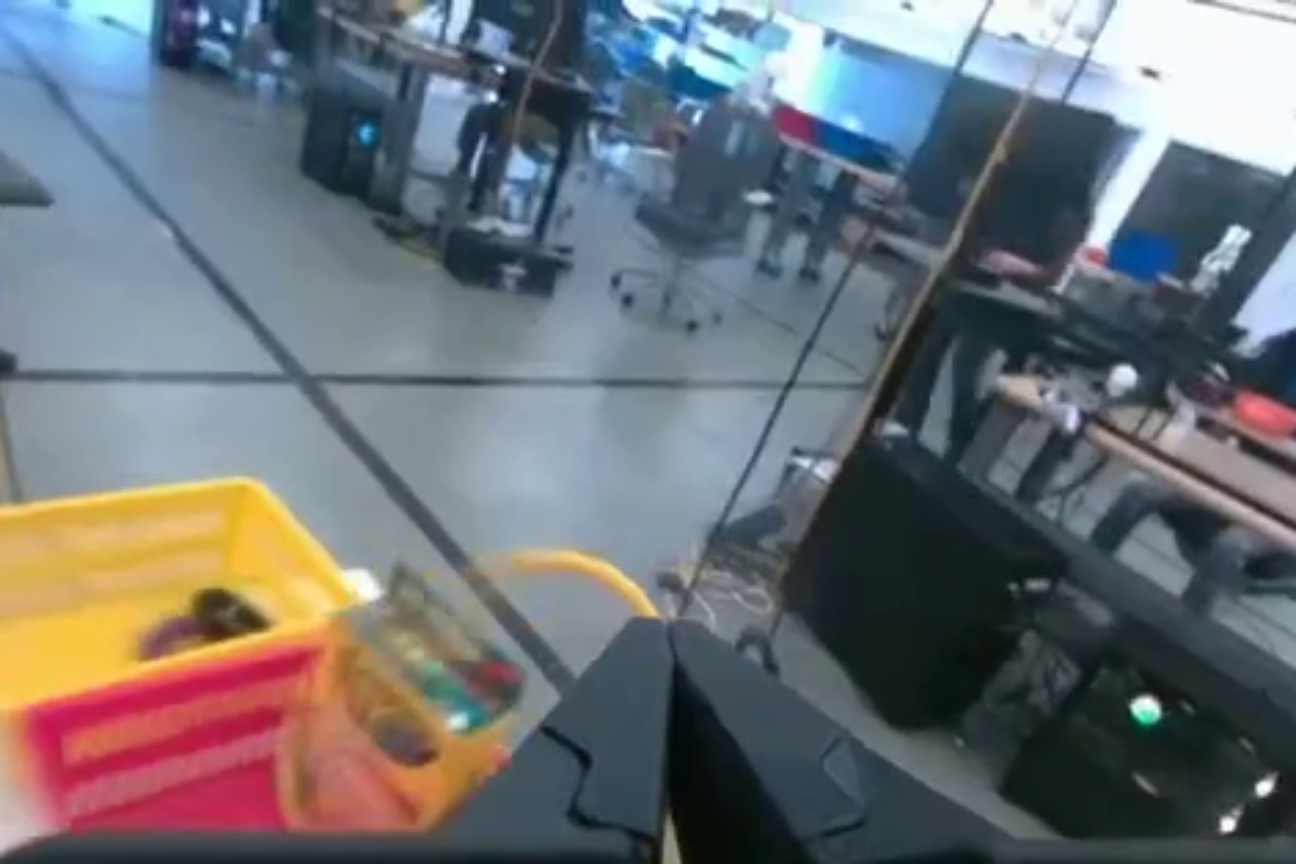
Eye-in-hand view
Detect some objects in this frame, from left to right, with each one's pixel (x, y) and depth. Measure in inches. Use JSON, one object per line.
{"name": "black computer tower", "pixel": [339, 149], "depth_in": 188.3}
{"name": "black computer tower", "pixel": [474, 257], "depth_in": 171.3}
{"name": "black office chair", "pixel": [730, 152], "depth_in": 182.7}
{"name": "black computer tower", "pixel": [920, 579], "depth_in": 89.4}

